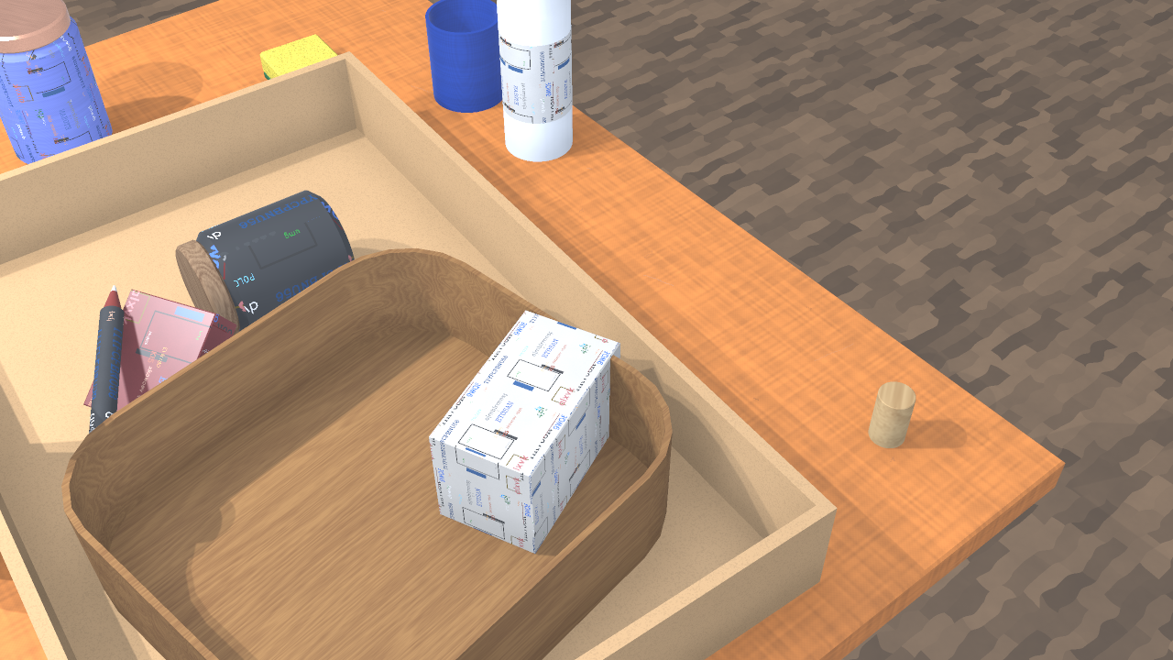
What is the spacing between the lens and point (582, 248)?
0.966 metres

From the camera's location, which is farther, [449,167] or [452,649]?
[449,167]

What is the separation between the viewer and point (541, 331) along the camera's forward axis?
780 millimetres

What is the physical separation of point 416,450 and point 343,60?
393mm

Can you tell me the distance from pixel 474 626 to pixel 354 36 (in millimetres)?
693

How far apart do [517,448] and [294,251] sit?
0.255m

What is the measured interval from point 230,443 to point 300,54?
0.456 m

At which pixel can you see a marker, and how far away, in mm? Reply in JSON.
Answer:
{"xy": [107, 361], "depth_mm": 784}

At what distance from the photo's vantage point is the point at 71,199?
37.53 inches

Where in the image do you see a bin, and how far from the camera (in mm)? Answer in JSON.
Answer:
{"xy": [340, 490], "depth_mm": 786}

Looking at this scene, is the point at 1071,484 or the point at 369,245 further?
the point at 1071,484

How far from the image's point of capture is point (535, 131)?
1026mm

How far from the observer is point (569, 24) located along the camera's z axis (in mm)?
978

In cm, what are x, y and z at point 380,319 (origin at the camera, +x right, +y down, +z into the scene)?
(-15.0, -0.8, 87.5)

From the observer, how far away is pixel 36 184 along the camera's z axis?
92.8 centimetres

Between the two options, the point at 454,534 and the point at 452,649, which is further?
the point at 454,534

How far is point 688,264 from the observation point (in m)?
0.952

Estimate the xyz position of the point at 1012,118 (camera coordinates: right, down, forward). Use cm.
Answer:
(82.2, -40.8, 232.0)

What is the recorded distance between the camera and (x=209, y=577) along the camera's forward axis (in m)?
0.738
